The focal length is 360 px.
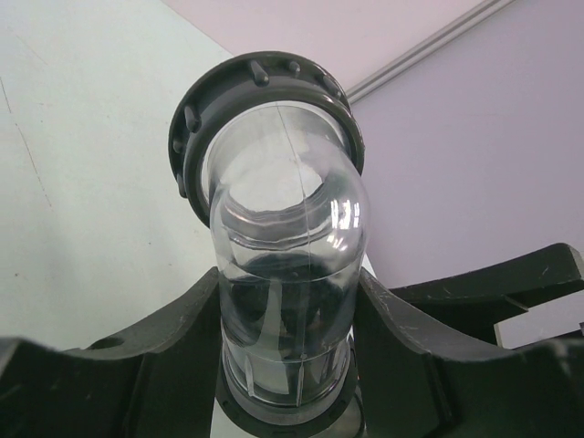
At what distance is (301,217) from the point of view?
0.104m

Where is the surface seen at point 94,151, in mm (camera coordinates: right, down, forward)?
(-157, -55, 275)

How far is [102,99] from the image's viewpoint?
0.303 metres

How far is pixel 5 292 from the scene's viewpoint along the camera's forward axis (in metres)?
0.188

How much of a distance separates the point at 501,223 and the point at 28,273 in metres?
0.781

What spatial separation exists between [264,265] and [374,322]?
35mm

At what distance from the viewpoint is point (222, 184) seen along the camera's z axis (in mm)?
111

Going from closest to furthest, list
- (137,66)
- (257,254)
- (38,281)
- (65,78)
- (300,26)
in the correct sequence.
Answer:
1. (257,254)
2. (38,281)
3. (65,78)
4. (137,66)
5. (300,26)

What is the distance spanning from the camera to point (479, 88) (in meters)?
0.759

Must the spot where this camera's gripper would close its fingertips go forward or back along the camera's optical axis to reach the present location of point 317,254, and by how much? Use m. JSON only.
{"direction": "back", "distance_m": 0.042}

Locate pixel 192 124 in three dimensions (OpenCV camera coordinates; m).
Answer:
(-0.036, -0.033, 0.120)

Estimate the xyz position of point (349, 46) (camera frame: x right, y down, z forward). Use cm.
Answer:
(10.9, -36.3, 73.6)

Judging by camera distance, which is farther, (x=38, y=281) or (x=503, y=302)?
(x=38, y=281)

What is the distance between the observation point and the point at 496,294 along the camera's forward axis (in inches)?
6.93

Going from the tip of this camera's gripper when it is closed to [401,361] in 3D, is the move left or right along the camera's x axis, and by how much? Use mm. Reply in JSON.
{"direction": "right", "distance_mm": 23}

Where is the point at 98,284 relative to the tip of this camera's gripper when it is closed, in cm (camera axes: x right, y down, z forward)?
(-13.0, 2.3, 8.5)

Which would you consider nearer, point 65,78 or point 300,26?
point 65,78

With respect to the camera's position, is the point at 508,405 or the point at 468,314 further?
the point at 468,314

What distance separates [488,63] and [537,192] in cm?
29.1

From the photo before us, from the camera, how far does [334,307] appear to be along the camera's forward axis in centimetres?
12.1

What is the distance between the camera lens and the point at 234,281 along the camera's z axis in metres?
0.113

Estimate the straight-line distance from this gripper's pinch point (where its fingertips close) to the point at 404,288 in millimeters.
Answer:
84

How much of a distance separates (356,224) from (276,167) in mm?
30

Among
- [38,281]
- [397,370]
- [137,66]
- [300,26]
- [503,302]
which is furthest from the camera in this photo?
[300,26]

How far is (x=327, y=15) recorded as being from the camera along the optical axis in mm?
636

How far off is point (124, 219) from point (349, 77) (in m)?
0.707

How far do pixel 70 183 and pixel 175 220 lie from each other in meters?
0.093
